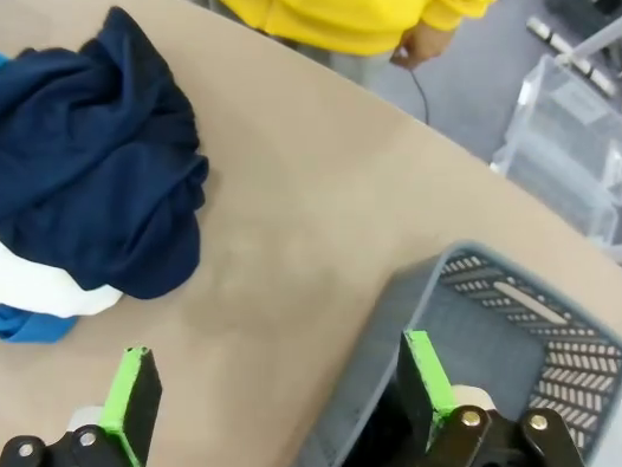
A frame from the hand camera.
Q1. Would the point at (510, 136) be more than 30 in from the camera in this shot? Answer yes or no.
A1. yes

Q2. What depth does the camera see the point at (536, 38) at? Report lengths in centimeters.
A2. Roughly 152.4 cm.

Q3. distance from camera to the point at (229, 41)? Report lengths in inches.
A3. It's 15.9 in away.

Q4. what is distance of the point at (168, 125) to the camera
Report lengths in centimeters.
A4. Roughly 28.5 cm.

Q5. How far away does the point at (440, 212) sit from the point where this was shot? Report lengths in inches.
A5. Estimated at 16.2 in.

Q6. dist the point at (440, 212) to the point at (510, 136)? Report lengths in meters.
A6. Somewhere around 1.121 m.

